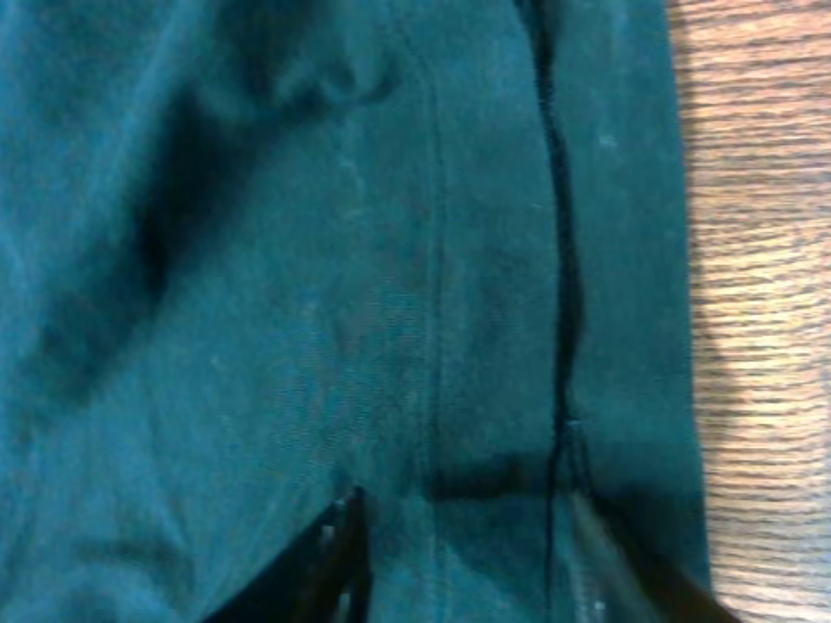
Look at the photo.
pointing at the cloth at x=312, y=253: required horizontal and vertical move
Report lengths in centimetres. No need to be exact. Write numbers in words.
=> Four centimetres left, three centimetres up
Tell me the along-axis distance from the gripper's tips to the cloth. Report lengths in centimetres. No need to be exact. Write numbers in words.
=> Four centimetres
